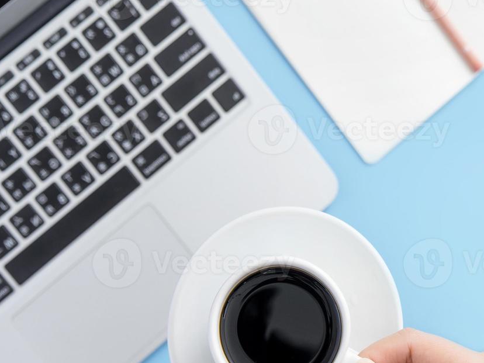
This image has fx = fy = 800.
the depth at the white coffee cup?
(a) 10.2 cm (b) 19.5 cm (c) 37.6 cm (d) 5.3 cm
c
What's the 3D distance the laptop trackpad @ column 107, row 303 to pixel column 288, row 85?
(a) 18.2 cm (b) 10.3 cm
a
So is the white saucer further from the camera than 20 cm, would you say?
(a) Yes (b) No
a
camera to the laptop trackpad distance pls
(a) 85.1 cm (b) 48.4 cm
b
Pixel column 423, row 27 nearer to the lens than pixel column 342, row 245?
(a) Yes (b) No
b
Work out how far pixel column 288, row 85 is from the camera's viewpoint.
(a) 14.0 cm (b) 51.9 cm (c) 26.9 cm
b
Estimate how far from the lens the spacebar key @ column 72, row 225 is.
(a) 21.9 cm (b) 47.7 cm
b
